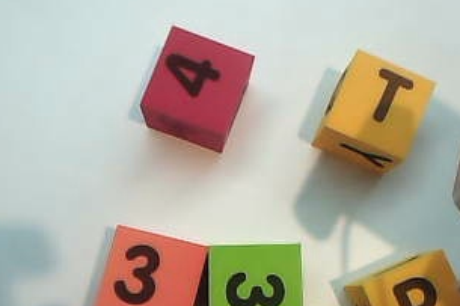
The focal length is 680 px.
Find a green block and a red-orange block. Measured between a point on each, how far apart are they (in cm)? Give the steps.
Green block: pixel (254, 278), depth ≈ 36.7 cm
Red-orange block: pixel (153, 273), depth ≈ 36.3 cm
Offset across the image ≈ 5.4 cm
Depth offset = 36.7 - 36.3 = 0.4 cm
Distance = √(offset across the image² + depth offset²) = √(5.4² + 0.4²) = 5.4 cm
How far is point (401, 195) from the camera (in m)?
0.435
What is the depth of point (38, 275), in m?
0.405
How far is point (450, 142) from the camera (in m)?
0.444
